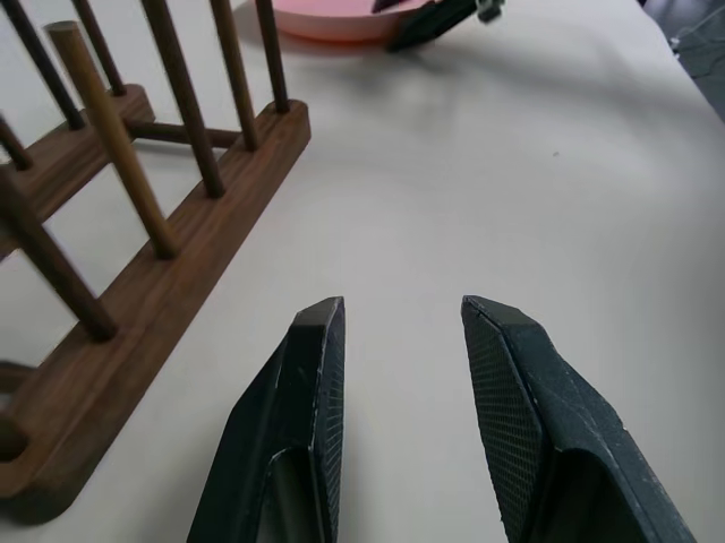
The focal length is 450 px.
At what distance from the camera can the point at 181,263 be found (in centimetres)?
15.5

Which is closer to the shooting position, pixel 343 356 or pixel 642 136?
pixel 343 356

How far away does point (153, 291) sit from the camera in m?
0.147

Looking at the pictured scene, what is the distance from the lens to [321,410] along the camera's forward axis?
66 mm

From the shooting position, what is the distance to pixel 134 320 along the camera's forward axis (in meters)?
0.139

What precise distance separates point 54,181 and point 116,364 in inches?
4.96

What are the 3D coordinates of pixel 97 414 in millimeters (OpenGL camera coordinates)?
(-74, -40, -123)

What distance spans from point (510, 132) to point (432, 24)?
0.362 feet

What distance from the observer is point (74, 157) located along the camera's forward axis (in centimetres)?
21.2

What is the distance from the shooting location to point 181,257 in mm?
157

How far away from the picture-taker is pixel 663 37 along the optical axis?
0.326 m

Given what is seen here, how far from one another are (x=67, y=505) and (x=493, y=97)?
0.276 metres

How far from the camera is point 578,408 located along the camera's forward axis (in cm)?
6.2

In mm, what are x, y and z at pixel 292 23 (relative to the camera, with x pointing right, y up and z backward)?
(-50, 181, -318)

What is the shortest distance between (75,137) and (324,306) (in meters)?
0.201

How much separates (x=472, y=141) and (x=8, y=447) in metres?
0.225

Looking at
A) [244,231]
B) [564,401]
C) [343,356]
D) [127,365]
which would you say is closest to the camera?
[564,401]

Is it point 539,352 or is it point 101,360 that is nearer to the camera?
point 539,352

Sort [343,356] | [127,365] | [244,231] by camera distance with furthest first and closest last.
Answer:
[244,231] > [127,365] > [343,356]

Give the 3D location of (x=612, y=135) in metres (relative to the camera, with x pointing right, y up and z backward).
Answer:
(0.136, 0.076, -0.240)

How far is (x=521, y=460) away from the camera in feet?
0.216

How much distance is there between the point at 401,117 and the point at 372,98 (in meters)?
0.028

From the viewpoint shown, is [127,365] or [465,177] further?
[465,177]
